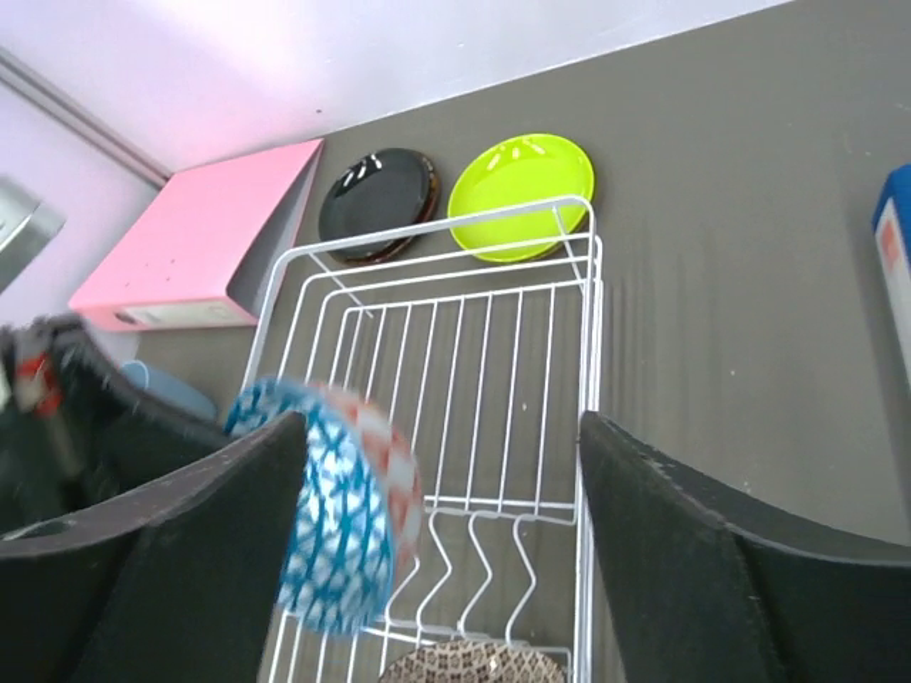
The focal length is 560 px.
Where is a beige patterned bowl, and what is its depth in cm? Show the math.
Pixel: (460, 660)
Opposite edges: (396, 661), (553, 661)
Size in the image = 553 - 396 = 157 px
Real size ≈ 11.4 cm
Distance from the camera = focal length × real size / size in the image = 560 × 11.4 / 157 = 40.7 cm
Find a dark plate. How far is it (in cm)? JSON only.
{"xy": [380, 192], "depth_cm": 66.0}
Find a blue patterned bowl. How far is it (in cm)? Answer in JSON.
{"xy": [336, 572], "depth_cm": 22.1}
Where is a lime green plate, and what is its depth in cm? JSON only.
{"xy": [533, 167], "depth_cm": 57.8}
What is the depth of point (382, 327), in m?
0.596
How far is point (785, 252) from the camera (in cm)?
44.1
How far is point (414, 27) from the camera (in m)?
0.621
